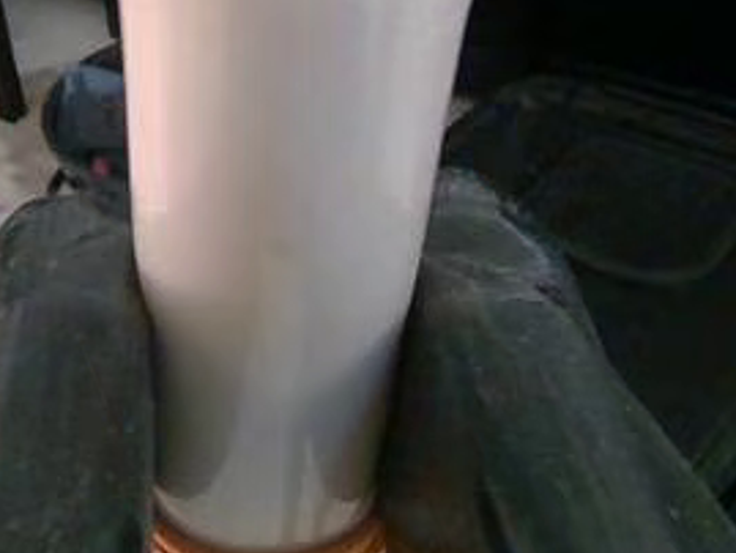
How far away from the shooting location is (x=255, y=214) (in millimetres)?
71

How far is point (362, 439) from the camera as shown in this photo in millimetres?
89

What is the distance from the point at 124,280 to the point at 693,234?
95.2 centimetres

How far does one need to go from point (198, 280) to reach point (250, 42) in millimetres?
19

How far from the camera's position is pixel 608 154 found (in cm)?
106.6

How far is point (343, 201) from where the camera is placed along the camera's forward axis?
71mm

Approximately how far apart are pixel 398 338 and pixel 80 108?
1.019 m

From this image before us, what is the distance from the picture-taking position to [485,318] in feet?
0.268

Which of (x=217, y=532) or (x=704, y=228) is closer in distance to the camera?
(x=217, y=532)

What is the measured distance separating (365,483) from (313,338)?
0.79 inches

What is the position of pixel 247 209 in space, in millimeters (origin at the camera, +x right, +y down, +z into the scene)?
(-8, -4, 71)

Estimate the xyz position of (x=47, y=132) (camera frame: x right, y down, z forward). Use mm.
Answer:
(-300, -134, 1016)

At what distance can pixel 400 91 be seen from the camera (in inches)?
2.72

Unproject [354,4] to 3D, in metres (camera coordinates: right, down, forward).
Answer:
(-0.001, -0.015, 0.063)

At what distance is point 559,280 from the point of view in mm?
95

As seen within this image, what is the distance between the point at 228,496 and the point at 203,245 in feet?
0.082

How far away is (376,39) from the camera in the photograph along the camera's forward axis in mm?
65

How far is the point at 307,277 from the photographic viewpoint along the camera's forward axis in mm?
74

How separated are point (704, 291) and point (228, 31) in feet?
3.012
